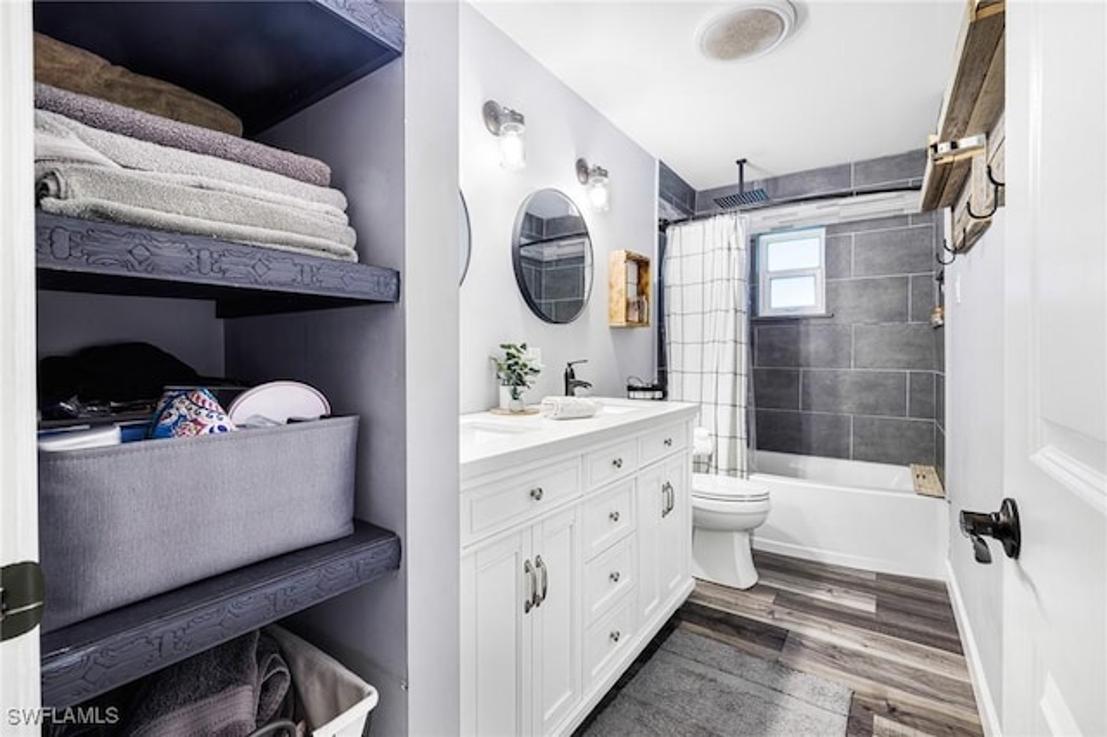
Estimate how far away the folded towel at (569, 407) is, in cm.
189.2
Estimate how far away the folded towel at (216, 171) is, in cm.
58.1
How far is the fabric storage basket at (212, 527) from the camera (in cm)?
57.9
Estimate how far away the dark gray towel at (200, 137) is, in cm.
60.4
